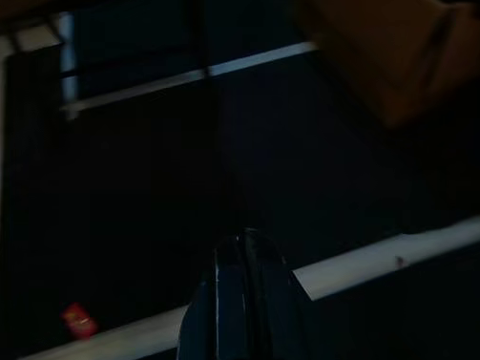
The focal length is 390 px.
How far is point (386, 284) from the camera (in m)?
0.71
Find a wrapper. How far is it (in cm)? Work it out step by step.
Pixel: (78, 320)
Edges: (69, 306), (89, 336)
Span in the image = sqrt((89 - 69)^2 + (336 - 306)^2) = 36 px
Real span: about 7.3 cm
Depth = focal length * real span / span in the image = 390 * 7.3 / 36 = 79.1 cm
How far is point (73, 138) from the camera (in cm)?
96.7
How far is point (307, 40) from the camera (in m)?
1.02
